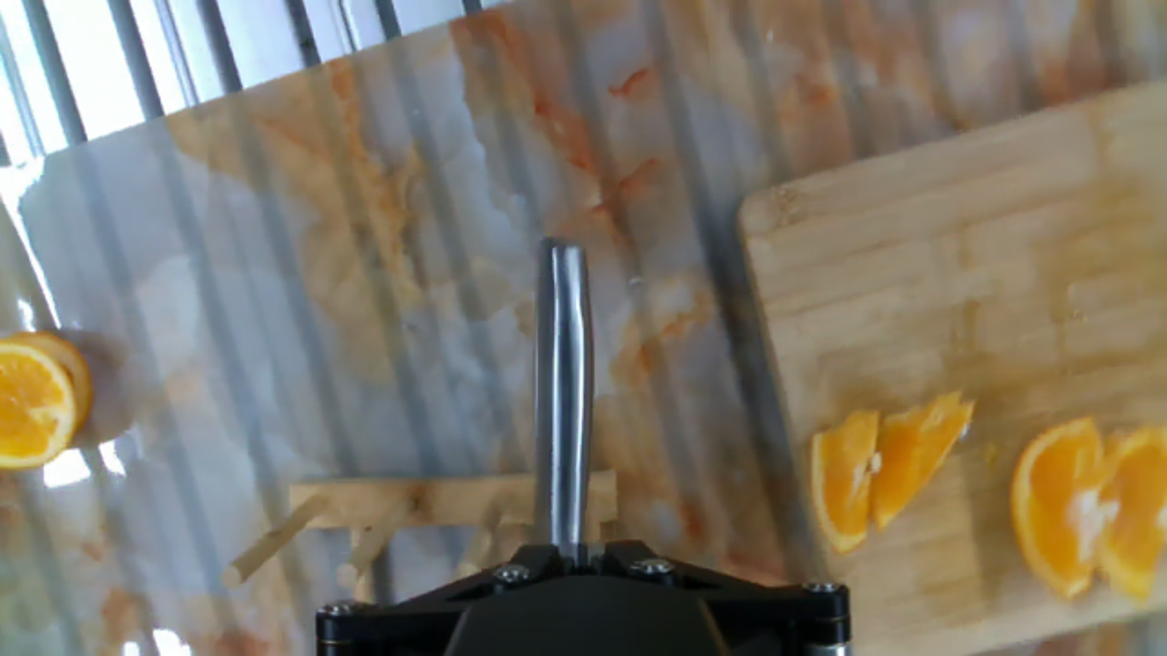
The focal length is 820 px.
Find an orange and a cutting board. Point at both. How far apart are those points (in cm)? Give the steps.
Orange: at (845, 461), depth ≈ 36.2 cm
Cutting board: at (958, 261), depth ≈ 38.0 cm
Gap across the image ≈ 10.6 cm
Depth gap = 38.0 - 36.2 = 1.8 cm
Straight-line distance = √(gap across the image² + depth gap²) = √(10.6² + 1.8²) = 10.8 cm
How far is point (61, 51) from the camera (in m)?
0.397
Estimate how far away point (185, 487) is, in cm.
41.7
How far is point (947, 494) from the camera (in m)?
0.391
